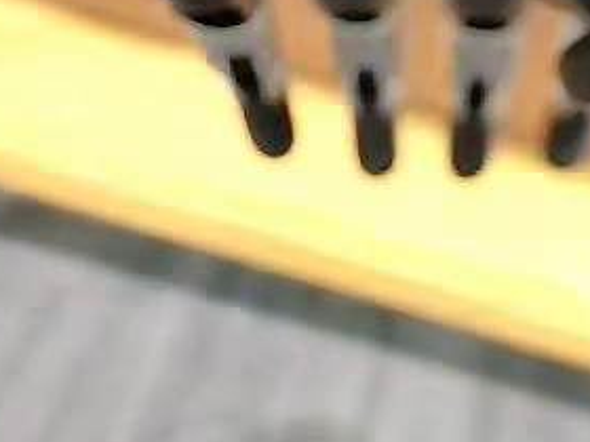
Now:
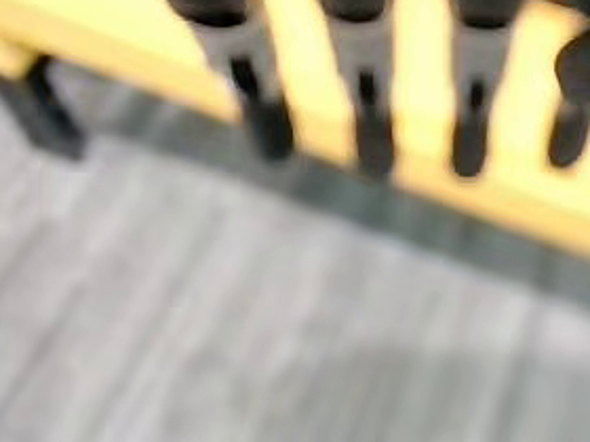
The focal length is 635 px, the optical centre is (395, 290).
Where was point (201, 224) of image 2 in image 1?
[40, 300]
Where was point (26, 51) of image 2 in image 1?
out of view
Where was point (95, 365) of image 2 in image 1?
out of view
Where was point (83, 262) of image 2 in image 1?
out of view
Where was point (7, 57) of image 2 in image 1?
out of view
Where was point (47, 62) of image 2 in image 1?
out of view
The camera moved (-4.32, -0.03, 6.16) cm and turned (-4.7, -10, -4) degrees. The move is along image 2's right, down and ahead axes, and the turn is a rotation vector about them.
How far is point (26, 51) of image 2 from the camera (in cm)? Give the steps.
Match in image 1: out of view, so can't triangulate
Depth ~ 46.8 cm
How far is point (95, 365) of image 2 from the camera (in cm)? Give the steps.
Match in image 1: out of view, so can't triangulate
Depth ~ 49.0 cm
